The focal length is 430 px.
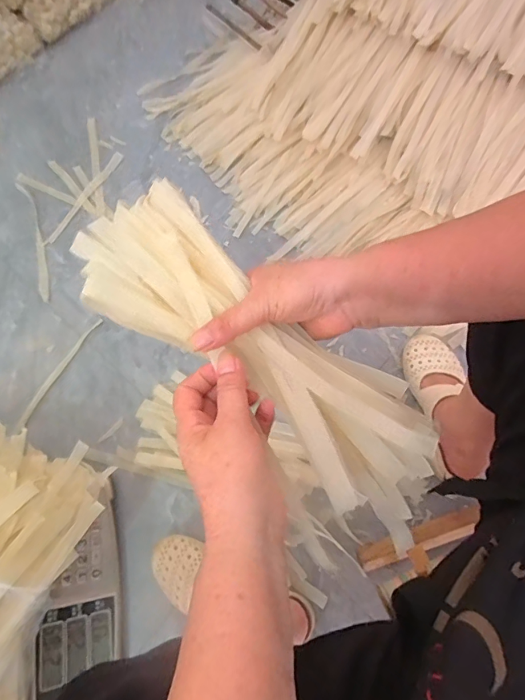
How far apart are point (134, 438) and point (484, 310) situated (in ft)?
1.943

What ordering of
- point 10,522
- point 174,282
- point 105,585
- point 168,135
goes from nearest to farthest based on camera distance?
point 174,282 → point 10,522 → point 105,585 → point 168,135

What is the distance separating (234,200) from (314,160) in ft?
0.599

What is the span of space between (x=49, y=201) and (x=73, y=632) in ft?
2.600

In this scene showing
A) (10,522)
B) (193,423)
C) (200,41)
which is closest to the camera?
(193,423)

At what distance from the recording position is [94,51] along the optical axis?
1118 millimetres

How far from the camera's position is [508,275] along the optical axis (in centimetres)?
27.3

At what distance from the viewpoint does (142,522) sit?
26.18 inches

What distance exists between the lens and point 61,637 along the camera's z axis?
565mm

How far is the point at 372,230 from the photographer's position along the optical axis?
2.799 ft

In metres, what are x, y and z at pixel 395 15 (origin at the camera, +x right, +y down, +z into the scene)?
(0.263, -0.663, 0.855)

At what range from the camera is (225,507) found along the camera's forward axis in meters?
0.256

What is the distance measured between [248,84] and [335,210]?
1.254 ft

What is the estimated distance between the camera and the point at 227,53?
1.049 meters

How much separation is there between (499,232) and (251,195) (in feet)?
2.260

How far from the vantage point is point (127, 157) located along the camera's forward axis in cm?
97.6

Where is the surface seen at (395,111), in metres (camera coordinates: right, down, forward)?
(0.264, -0.473, 0.855)

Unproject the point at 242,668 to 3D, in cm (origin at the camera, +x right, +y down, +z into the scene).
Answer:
(-1.0, 16.1, 21.6)

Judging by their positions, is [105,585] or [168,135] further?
[168,135]

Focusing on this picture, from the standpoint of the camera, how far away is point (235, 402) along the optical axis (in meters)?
0.289

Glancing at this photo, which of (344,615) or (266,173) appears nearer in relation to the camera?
(344,615)

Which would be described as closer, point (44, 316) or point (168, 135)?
point (44, 316)

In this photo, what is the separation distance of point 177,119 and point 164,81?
5.02 inches
